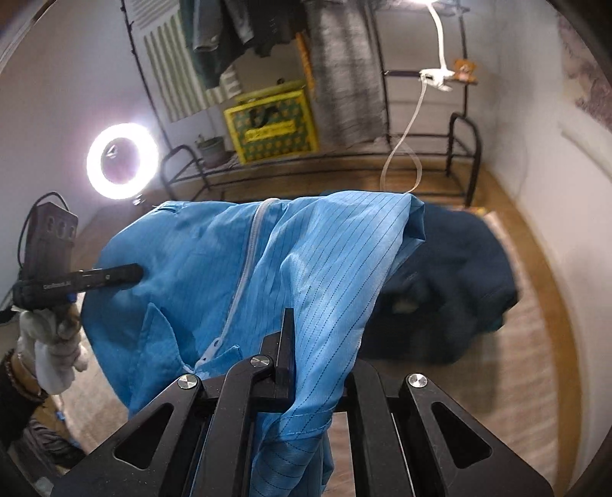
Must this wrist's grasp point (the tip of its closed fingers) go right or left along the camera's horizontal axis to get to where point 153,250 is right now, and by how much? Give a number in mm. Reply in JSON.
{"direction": "left", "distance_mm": 149}

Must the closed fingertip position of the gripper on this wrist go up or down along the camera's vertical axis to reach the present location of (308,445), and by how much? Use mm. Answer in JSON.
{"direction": "down", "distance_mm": 35}

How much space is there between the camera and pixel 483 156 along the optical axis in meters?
1.02

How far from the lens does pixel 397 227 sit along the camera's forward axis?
0.10 meters

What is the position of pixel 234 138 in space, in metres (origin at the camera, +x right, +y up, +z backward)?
(-0.281, 0.480, -0.876)

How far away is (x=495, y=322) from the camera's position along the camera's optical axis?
0.685ft

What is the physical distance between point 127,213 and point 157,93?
45.90 inches

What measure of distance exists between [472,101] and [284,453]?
151.0 cm

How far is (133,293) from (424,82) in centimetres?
89.8

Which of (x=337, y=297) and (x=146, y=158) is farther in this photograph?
(x=146, y=158)

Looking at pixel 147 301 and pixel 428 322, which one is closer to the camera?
pixel 147 301

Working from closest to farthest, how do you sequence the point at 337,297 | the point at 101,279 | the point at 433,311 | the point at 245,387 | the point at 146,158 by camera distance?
the point at 245,387 < the point at 337,297 < the point at 101,279 < the point at 433,311 < the point at 146,158

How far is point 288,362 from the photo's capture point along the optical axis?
3.38 inches

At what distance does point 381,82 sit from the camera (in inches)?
25.19

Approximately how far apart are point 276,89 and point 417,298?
3.060 feet

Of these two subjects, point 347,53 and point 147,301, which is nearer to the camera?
point 147,301

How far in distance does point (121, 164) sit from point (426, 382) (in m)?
0.90

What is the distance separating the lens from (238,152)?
0.92 m

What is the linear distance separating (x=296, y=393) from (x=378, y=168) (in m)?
1.26

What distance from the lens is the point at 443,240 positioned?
0.880 feet

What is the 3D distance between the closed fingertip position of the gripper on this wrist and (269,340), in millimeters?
34

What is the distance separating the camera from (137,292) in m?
0.18

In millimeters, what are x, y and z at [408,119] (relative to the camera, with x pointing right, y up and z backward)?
(583, 727, -1029)

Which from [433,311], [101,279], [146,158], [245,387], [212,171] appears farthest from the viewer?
[212,171]

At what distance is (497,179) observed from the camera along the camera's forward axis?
37.09 inches

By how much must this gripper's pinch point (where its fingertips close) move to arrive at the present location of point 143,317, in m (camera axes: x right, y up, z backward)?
(-0.152, -0.025, -0.051)

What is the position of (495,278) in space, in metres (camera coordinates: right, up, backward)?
(0.233, -0.030, -0.210)
